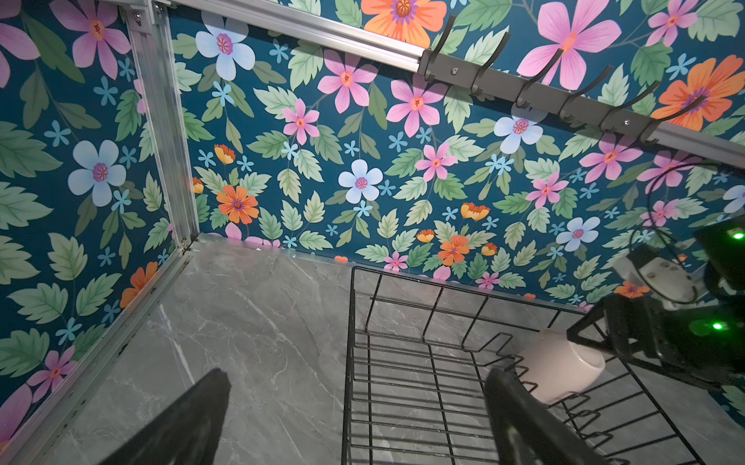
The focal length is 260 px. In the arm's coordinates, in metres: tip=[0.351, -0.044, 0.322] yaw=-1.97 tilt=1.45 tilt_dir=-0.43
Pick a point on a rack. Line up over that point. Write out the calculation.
Rack: pixel (425, 346)
Spot straight below the gripper: below the image
Gap right in the image ≈ 0.203 m
Gap up in the image ≈ 0.244 m
Image right, in the arm's axes = (cos(yaw), sin(yaw)) = (cos(-1.97), sin(-1.97)) = (-0.389, -0.921)
Image up, in the arm's axes = (-sin(yaw), cos(yaw)) = (0.921, -0.389)
Move = gap right × image right + gap up × image up = 0.203 × (-0.389, -0.921) + 0.244 × (0.921, -0.389) = (0.146, -0.282) m
New position = tip + move = (0.351, -0.044) + (0.146, -0.282) = (0.497, -0.326) m
Distance to move = √(0.146² + (-0.282)²) = 0.318 m
Lined up before the move (within 0.02 m)? 0.318 ≥ 0.02, so no
